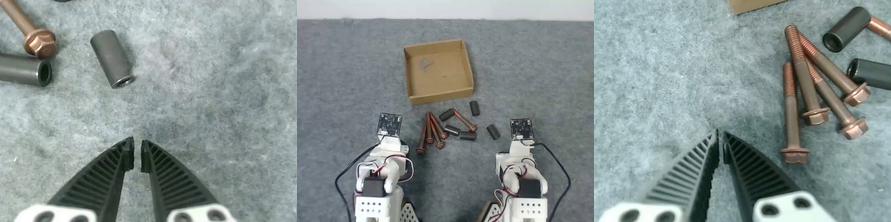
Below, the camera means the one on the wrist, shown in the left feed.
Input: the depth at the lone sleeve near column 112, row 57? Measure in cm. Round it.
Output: 13 cm from the camera.
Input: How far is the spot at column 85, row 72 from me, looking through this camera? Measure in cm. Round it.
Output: The depth is 14 cm.
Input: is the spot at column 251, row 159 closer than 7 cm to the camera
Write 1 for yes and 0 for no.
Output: 0
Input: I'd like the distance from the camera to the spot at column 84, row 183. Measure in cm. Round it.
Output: Its depth is about 9 cm.
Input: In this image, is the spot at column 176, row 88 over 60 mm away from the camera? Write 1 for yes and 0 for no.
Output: 1
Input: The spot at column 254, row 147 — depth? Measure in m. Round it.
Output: Around 0.14 m.
